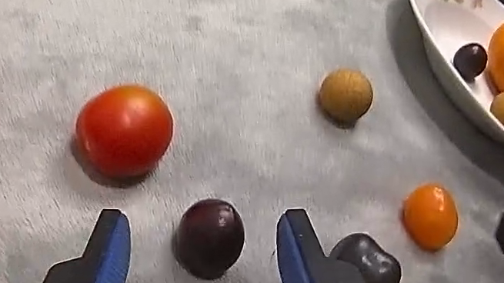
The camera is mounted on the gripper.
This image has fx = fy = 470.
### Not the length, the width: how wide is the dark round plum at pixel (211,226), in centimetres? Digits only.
2.5

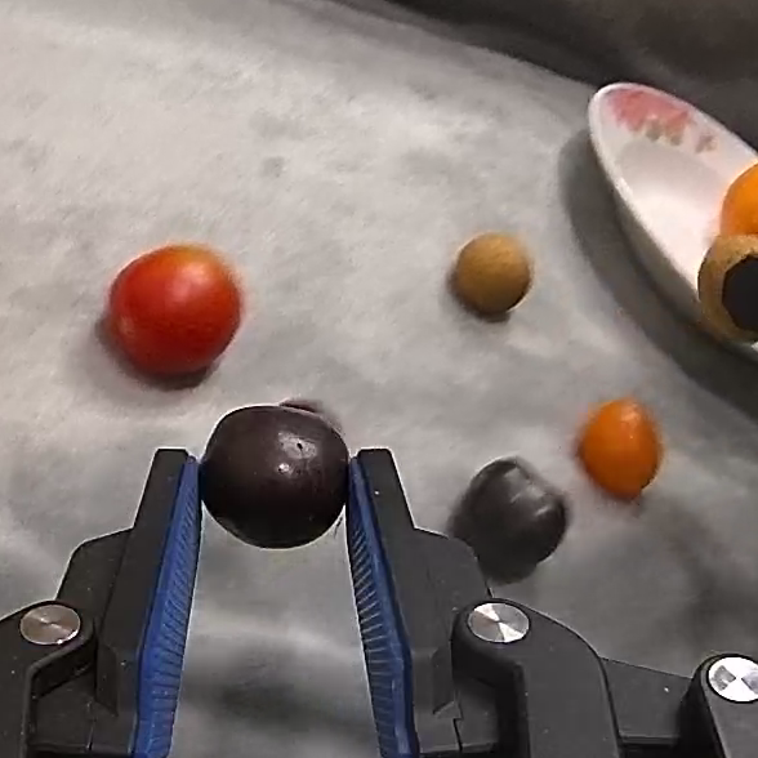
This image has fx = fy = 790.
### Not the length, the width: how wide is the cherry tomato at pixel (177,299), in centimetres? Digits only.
3.2

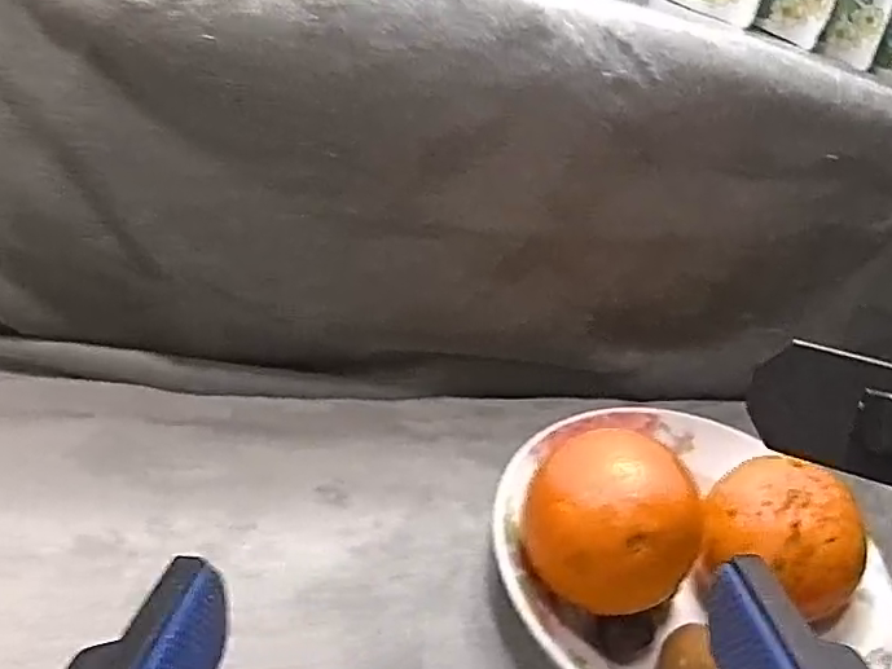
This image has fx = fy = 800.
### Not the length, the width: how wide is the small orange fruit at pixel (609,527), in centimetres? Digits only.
6.1

